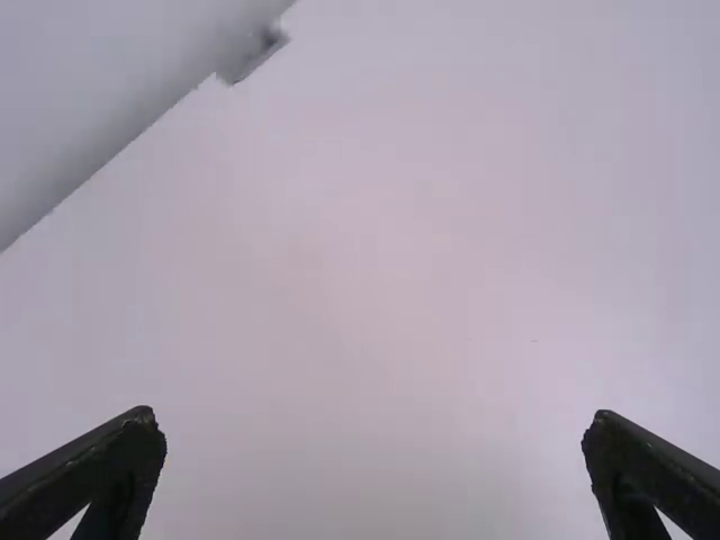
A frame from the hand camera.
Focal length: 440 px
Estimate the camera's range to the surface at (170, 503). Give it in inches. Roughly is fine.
9 inches
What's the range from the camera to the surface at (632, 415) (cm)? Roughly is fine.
21 centimetres
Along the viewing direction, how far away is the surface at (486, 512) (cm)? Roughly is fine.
21 centimetres
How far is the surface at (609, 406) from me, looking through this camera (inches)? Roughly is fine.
8 inches
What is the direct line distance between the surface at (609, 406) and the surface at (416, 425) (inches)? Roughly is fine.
4 inches
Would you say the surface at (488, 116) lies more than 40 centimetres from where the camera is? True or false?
false
